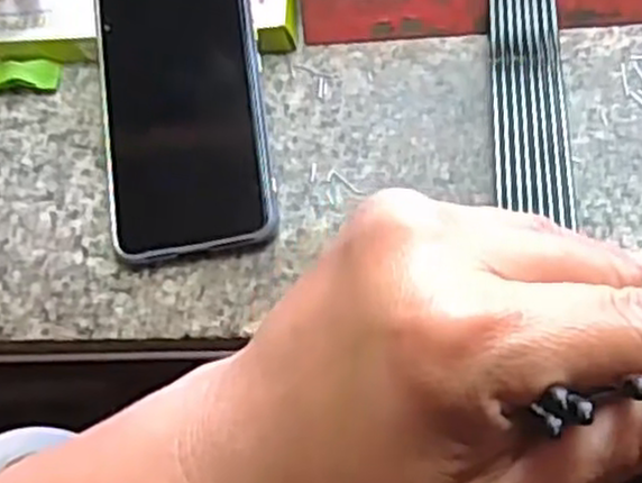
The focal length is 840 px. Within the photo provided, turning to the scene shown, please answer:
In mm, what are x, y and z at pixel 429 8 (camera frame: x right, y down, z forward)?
(55, -117, 421)

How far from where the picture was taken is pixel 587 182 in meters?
0.377

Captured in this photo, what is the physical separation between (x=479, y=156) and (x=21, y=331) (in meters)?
0.223

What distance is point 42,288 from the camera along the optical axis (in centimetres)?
41.2

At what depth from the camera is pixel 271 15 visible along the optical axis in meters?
0.428

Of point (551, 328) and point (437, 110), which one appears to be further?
point (437, 110)

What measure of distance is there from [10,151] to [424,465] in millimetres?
353

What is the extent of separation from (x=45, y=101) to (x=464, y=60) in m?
0.214

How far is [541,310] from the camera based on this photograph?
5.74 inches

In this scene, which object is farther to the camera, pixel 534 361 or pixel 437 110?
pixel 437 110

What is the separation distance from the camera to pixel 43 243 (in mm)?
421

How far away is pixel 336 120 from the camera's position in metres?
0.419

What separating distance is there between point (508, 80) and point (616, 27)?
0.234 ft

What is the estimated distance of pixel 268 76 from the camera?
435 mm

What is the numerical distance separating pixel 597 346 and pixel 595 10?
30.6 centimetres

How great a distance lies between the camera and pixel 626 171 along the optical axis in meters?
0.375

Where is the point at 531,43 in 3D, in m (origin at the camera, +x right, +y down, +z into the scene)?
(0.100, -0.094, 0.390)

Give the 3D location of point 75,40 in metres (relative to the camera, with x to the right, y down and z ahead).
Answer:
(-0.122, -0.102, 0.458)

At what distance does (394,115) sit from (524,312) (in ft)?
0.916

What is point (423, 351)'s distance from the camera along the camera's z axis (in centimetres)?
14.1
